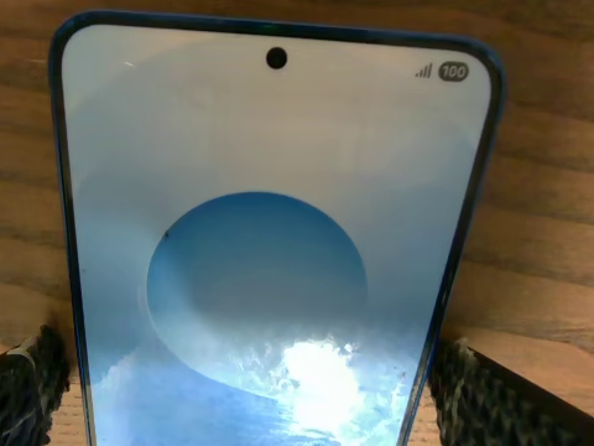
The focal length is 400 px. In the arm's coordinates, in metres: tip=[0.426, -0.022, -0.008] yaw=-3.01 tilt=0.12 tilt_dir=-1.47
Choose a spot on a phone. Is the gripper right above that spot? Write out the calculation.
Phone: at (275, 144)
Where the gripper would land: (247, 365)
Offset right in the image ≈ 0.004 m
Offset up in the image ≈ 0.054 m
Image right, in the arm's axes = (cos(yaw), sin(yaw)) = (cos(-3.01), sin(-3.01)) = (-0.991, -0.131)
Image up, in the arm's axes = (-sin(yaw), cos(yaw)) = (0.131, -0.991)
Move = offset right × image right + offset up × image up = 0.004 × (-0.991, -0.131) + 0.054 × (0.131, -0.991) = (0.003, -0.054) m
Goal = tip + move = (0.426, -0.022) + (0.003, -0.054) = (0.429, -0.076) m
Distance to move = √(0.003² + (-0.054)²) = 0.054 m
Lined up (within 0.02 m)? 0.054 ≥ 0.02, so no
